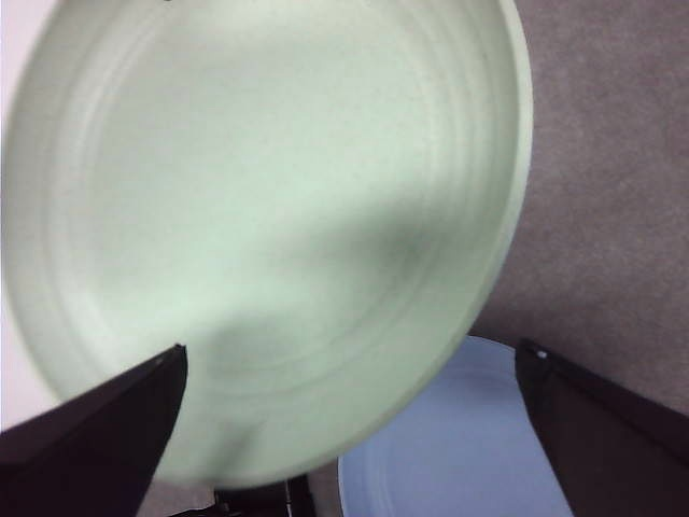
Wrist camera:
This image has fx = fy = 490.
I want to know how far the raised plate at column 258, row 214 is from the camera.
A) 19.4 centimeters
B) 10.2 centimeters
A
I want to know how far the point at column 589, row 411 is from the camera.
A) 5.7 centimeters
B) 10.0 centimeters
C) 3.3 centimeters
B
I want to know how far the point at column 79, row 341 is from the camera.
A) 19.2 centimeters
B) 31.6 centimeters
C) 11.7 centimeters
A
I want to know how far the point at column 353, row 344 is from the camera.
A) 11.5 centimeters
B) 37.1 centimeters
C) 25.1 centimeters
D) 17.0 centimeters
D
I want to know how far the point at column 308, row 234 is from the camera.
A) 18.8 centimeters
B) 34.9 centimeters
A
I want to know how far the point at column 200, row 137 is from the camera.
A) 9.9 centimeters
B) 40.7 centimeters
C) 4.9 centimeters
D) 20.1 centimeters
D
